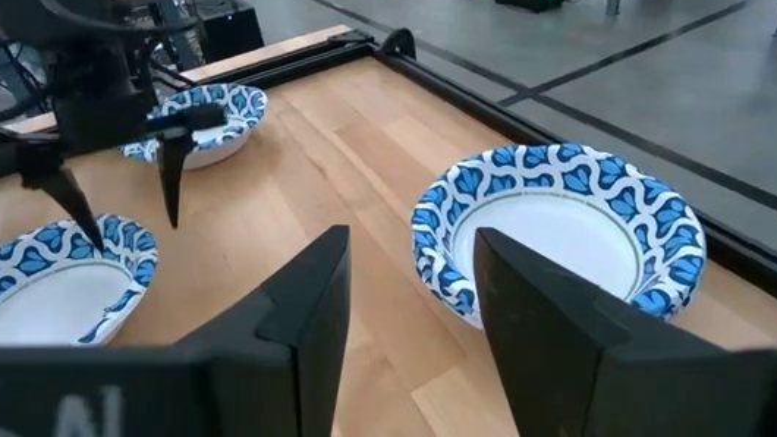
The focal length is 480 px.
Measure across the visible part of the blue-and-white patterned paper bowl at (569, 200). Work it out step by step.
Actual size ≈ 18.5 cm
Edges: (413, 240), (702, 227)
Size in pixels = √((702 - 413)² + (240 - 227)²) = 289 px
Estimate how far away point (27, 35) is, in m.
0.278
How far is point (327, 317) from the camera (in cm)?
7.3
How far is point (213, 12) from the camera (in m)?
2.253
